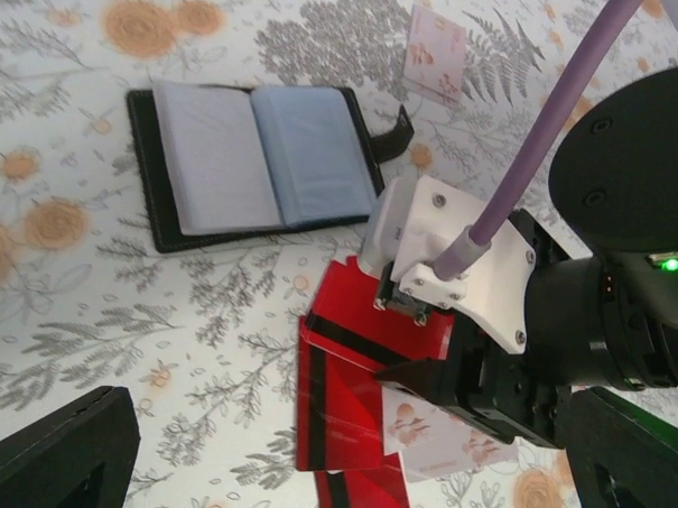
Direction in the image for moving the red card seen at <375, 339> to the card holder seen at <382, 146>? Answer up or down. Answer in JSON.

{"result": "up"}

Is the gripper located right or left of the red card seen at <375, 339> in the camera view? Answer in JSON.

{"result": "left"}

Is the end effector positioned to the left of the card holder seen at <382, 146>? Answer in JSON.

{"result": true}

